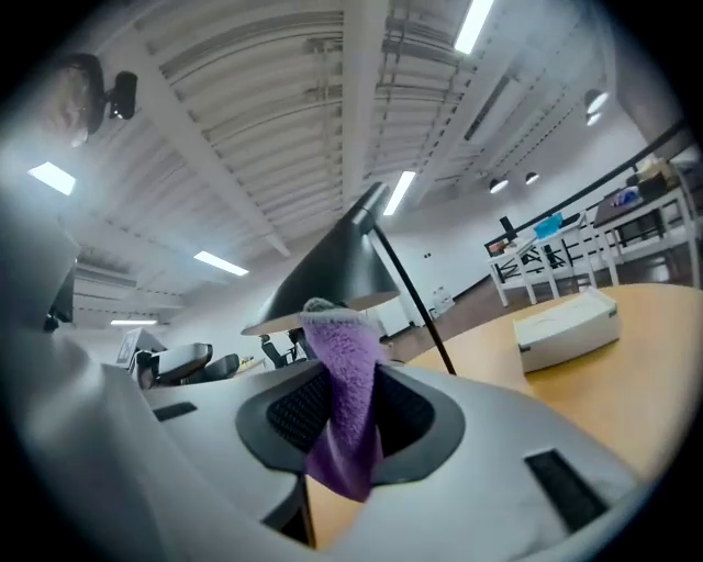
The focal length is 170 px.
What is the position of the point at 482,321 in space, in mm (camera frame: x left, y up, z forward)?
(-1826, -614, 1943)

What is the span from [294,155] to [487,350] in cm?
248.3

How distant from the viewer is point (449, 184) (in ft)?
12.508

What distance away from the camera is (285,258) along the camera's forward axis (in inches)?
142.27

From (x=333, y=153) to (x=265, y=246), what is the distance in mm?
2416

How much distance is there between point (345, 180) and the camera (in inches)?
93.67

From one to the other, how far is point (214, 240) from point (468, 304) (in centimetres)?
490.7

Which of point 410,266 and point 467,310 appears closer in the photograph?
point 467,310

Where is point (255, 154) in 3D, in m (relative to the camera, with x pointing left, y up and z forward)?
(1.115, 1.411, 1.465)

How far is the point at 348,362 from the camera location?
0.281 feet

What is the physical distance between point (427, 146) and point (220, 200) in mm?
3398

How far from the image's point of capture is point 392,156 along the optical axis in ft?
7.685

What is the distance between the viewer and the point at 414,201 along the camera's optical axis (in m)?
3.658

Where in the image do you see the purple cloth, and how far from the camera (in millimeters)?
(342, 406), 82 millimeters

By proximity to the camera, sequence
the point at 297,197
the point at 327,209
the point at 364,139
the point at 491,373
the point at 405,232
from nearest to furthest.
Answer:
1. the point at 491,373
2. the point at 364,139
3. the point at 297,197
4. the point at 327,209
5. the point at 405,232

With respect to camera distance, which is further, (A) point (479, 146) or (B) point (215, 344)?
(B) point (215, 344)

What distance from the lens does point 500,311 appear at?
6.097ft

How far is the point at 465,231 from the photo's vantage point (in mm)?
3846
